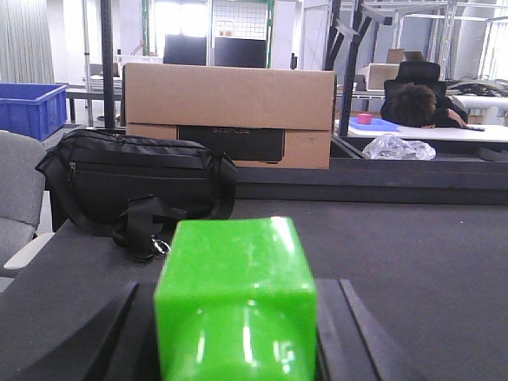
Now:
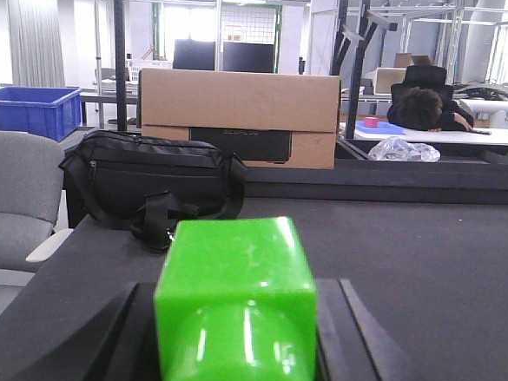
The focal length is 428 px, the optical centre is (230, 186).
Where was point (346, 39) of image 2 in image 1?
[340, 34]
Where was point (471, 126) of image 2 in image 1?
[465, 122]
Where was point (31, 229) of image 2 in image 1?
[11, 233]
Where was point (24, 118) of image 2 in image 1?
[6, 116]
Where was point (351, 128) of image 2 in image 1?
[344, 126]
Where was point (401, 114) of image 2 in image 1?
[395, 111]
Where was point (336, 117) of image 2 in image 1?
[331, 114]
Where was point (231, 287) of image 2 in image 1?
moved
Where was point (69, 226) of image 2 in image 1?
[53, 229]
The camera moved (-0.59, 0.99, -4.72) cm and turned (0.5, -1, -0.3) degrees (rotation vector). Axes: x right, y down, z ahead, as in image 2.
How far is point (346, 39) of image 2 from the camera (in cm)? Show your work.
In image 1: (340, 34)
Lens distortion: small
Corrected for the turn = (340, 34) rotated by (-0.5, 1, 0.3) degrees = (348, 38)
Shift in x = 348 - 346 = 2 px, too small to triangulate
Depth ~ 170.8 cm
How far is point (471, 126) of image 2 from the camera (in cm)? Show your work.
In image 1: (465, 122)
Lens distortion: small
Corrected for the turn = (465, 122) rotated by (-0.5, 1, 0.3) degrees = (475, 126)
Shift in x = 475 - 471 = 4 px, too small to triangulate
Depth ~ 240.0 cm
